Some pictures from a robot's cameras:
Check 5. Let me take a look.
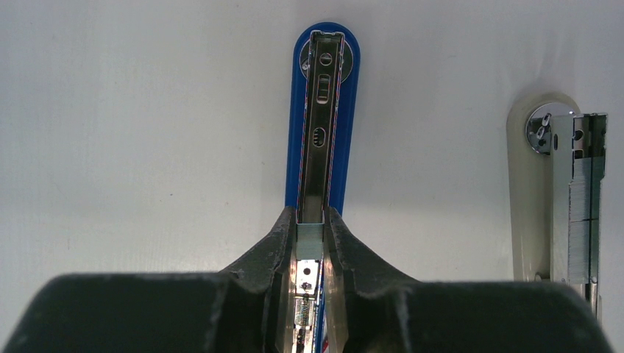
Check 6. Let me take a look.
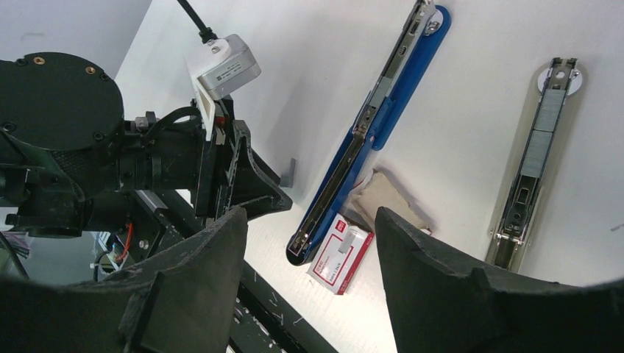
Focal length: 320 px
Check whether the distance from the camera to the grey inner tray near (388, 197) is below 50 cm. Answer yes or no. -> yes
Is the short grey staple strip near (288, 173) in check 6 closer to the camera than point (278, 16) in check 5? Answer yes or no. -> no
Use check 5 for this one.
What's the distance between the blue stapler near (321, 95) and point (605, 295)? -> 21.0 cm
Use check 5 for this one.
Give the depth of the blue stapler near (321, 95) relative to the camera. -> 14.7 cm
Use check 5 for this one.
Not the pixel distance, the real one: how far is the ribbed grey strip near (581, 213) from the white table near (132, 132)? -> 24.7 cm
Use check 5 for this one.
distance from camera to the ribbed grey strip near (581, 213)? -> 15.7 cm
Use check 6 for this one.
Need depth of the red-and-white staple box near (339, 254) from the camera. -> 29.9 cm
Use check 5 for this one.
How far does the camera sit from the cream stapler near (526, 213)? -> 18.4 cm
